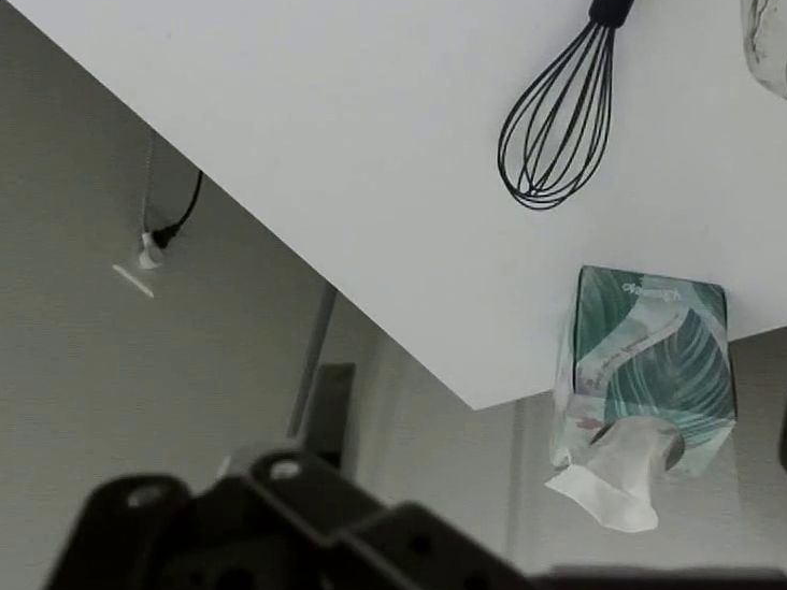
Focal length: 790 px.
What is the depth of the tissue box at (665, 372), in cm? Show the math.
Actual size: about 12.4 cm
Endpoints: (561, 366), (732, 376)
Size in the image = sqrt((732 - 561)^2 + (376 - 366)^2) = 171 px
Distance from the camera = focal length * actual size / size in the image = 790 * 12.4 / 171 = 57.3 cm
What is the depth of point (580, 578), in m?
0.095
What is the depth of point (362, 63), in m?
0.541
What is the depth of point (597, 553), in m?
0.862
